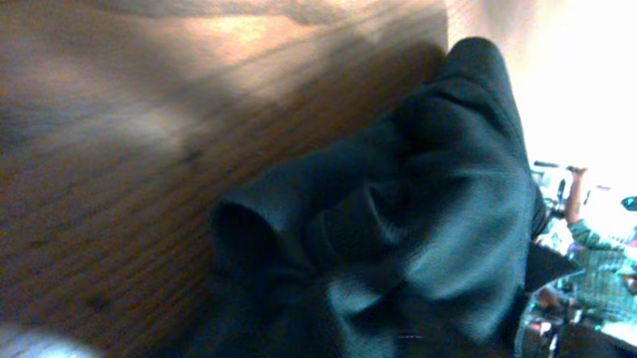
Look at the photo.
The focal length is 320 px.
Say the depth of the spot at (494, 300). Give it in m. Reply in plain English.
From the viewpoint of this photo, the spot at (494, 300) is 0.095 m away.

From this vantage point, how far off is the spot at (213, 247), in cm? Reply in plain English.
From where the picture was taken, the spot at (213, 247) is about 9.3 cm away.

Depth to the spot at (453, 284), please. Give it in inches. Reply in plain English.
The spot at (453, 284) lies at roughly 3.5 in from the camera.

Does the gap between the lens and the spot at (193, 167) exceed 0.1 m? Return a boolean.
false

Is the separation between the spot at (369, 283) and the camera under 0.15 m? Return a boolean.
true

